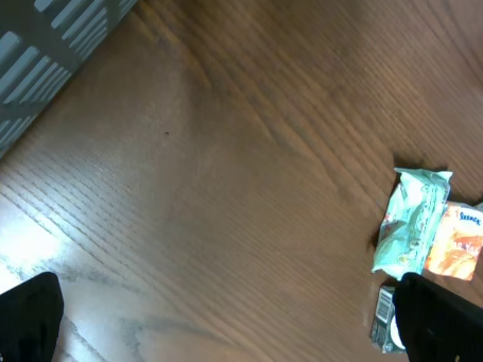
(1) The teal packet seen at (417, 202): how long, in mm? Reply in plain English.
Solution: The longest visible dimension of the teal packet seen at (417, 202) is 109mm.
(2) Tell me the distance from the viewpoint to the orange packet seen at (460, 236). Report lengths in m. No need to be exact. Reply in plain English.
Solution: Relative to the camera, the orange packet seen at (460, 236) sits at a depth of 0.35m.
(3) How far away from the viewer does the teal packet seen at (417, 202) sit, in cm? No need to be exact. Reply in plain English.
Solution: The teal packet seen at (417, 202) is at a depth of 33cm.
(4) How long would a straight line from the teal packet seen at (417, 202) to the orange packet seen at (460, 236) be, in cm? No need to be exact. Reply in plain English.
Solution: From the teal packet seen at (417, 202) to the orange packet seen at (460, 236) it is 7cm.
